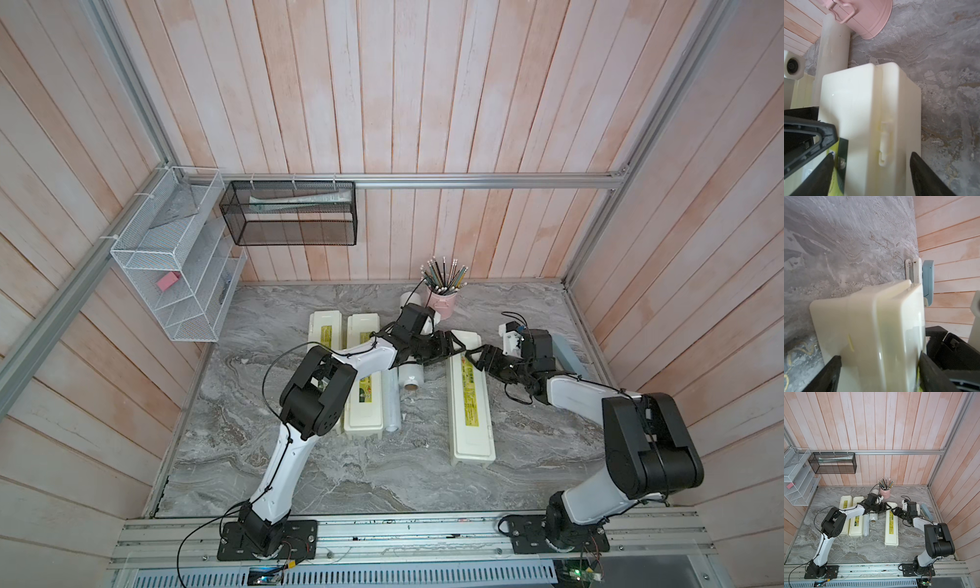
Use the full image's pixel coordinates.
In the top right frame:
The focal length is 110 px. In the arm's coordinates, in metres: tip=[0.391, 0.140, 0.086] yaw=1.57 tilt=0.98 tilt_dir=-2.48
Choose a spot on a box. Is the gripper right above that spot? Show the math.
Box: at (857, 101)
Going straight down, the gripper lands at: (873, 159)
Offset right in the picture ≈ 0.000 m
Offset up in the picture ≈ 0.045 m
Picture right, in the arm's axes = (cos(yaw), sin(yaw)) = (cos(1.57), sin(1.57)) = (0.001, 1.000)
Picture up, in the arm's axes = (-sin(yaw), cos(yaw)) = (-1.000, 0.001)
Move = offset right * picture right + offset up * picture up = 0.000 * (0.001, 1.000) + 0.045 * (-1.000, 0.001) = (-0.045, 0.000) m
New position = tip + move = (0.391, 0.140) + (-0.045, 0.000) = (0.346, 0.140) m
Length of the move = sqrt((-0.045)^2 + 0.000^2) = 0.045 m
Lined up (within 0.02 m)? 0.045 >= 0.02, so no
